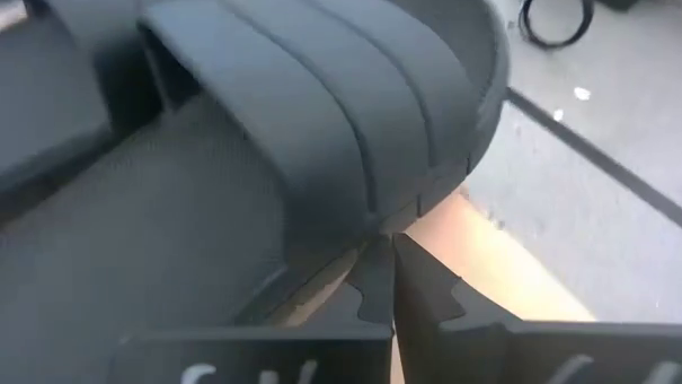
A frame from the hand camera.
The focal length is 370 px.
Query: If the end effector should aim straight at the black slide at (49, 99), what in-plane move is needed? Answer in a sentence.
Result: To point right at the black slide at (49, 99), I need to shift 12.4 centimetres left and 3.7 centimetres up.
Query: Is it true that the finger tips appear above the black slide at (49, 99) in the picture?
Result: No.
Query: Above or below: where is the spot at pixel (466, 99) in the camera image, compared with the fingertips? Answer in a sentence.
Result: In the camera image, the spot at pixel (466, 99) is above the fingertips.
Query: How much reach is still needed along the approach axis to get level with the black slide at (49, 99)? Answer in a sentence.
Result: Along the tool axis, the black slide at (49, 99) sits beyond the tool tip by 3.9 centimetres.
